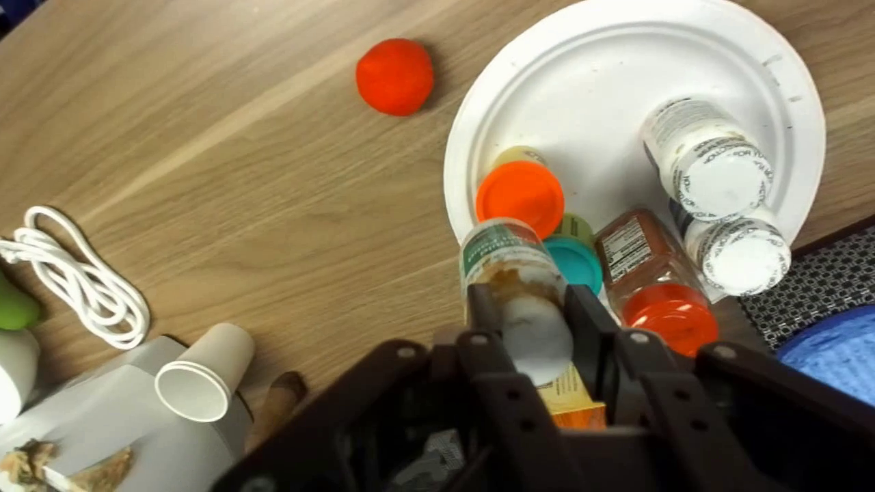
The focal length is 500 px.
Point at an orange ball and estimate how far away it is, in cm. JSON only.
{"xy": [393, 69], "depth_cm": 27.5}
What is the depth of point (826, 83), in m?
0.28
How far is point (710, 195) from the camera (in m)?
0.24
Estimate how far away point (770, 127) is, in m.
0.29
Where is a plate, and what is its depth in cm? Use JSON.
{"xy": [618, 55], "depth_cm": 28.8}
